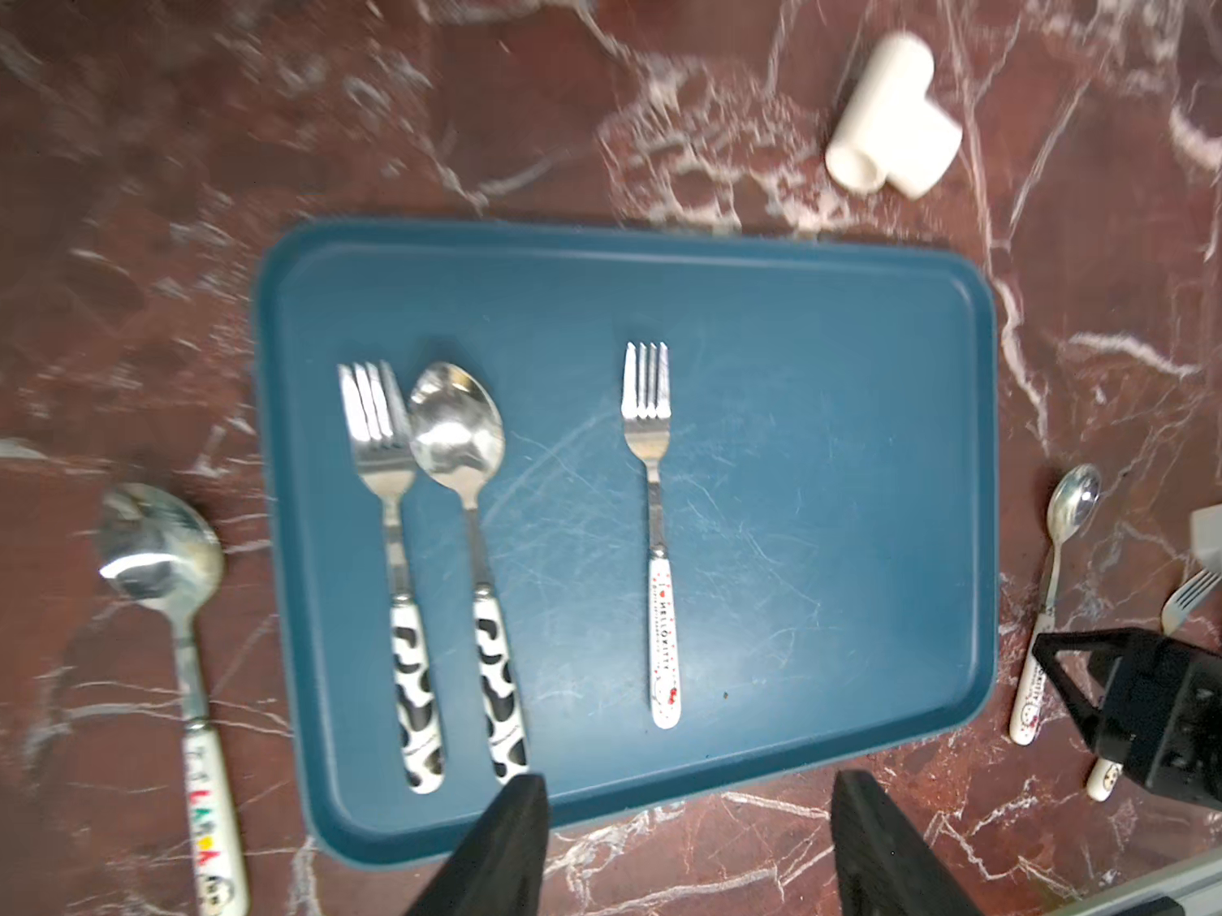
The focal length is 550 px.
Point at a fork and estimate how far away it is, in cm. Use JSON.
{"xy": [373, 400], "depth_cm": 23.6}
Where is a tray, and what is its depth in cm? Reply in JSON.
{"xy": [832, 458], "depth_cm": 31.1}
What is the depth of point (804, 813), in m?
0.33
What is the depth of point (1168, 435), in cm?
40.2
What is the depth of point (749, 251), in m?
0.29
